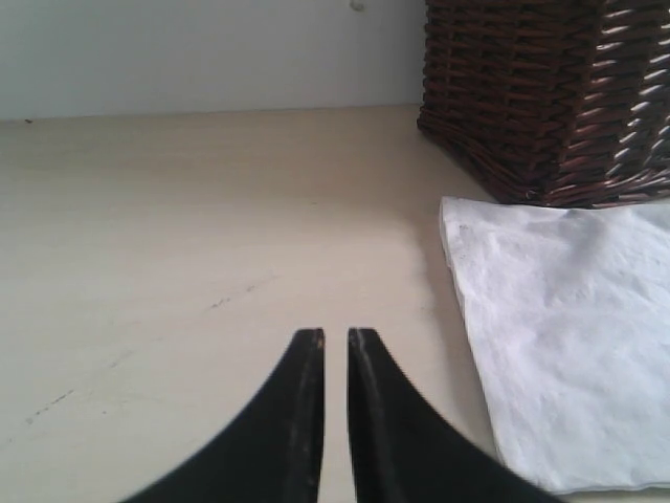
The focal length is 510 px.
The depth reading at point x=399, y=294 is 38 cm.
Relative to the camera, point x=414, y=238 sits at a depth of 44 cm.
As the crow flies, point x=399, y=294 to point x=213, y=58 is 40 cm.
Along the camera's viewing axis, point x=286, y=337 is 35 cm out.
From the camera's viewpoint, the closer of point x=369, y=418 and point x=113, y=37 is point x=369, y=418.
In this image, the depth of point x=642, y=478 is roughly 26 cm.
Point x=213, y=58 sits 62 cm from the camera.
